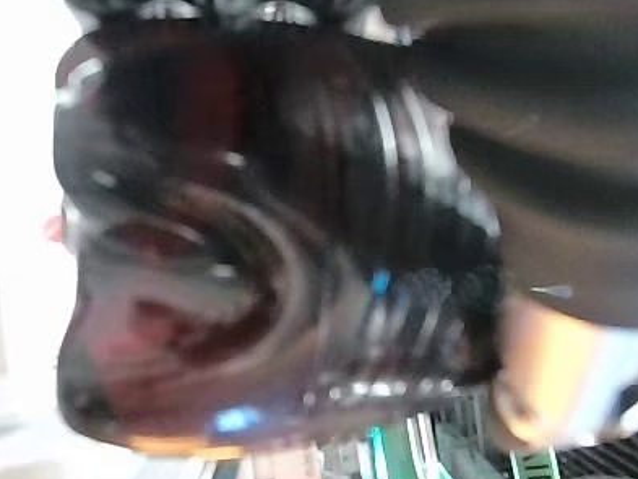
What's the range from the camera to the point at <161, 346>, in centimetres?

The camera is 9.0 centimetres from the point at <161, 346>.

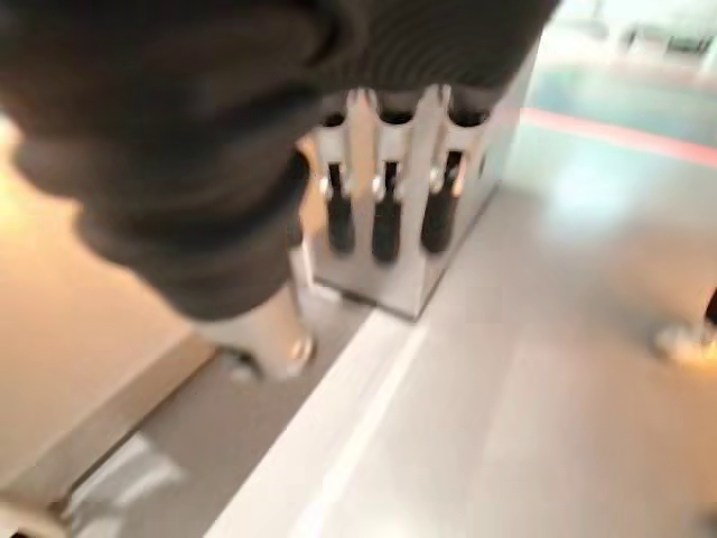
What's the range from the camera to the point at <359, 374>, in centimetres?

The camera is 103.9 centimetres from the point at <359, 374>.

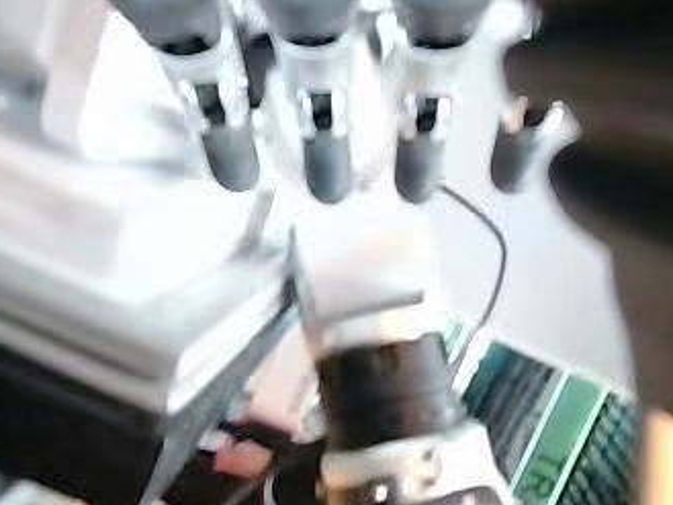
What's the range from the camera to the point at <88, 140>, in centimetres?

The camera is 25.2 centimetres from the point at <88, 140>.

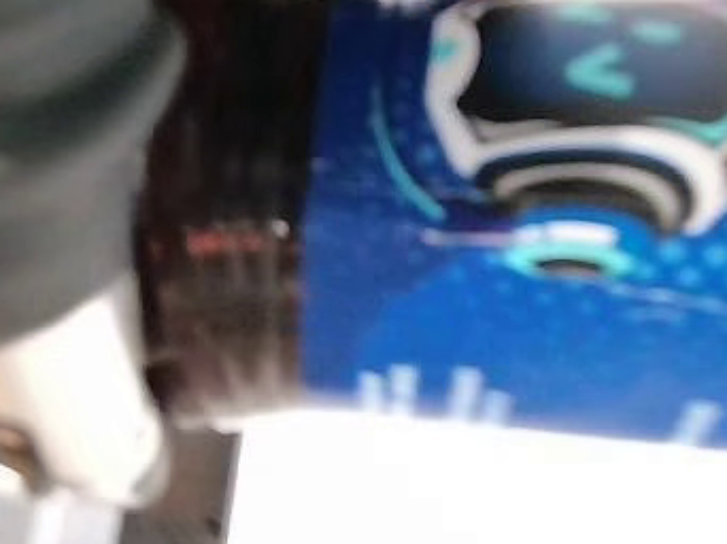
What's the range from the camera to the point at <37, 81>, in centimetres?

The camera is 4.6 centimetres from the point at <37, 81>.

